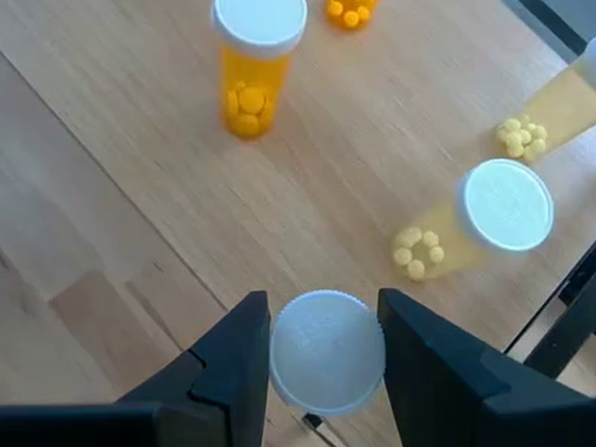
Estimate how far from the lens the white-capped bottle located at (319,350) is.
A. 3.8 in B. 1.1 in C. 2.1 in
A

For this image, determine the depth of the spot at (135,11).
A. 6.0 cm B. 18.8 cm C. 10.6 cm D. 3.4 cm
B

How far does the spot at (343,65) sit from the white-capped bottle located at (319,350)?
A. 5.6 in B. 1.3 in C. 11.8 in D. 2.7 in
A

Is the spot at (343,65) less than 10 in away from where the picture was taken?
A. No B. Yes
B

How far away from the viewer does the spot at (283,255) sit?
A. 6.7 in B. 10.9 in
A

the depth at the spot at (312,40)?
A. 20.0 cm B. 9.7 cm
A

